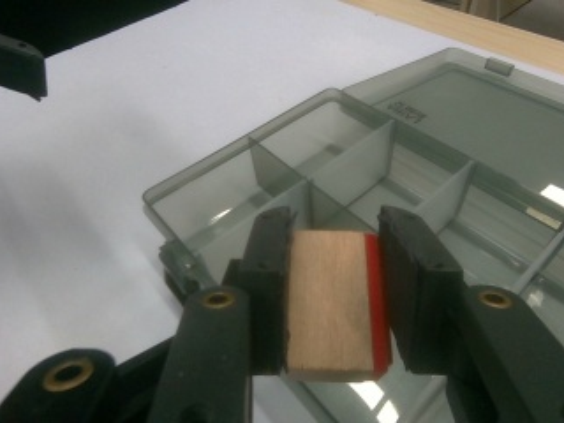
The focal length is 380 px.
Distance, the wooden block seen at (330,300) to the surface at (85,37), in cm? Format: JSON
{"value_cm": 50}
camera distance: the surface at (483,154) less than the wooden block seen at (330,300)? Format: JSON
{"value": false}
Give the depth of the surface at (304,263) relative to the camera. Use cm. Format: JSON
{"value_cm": 9}
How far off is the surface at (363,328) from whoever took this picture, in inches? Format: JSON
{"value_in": 3}
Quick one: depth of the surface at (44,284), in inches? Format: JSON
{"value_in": 8}
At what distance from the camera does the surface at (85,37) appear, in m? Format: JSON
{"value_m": 0.46}
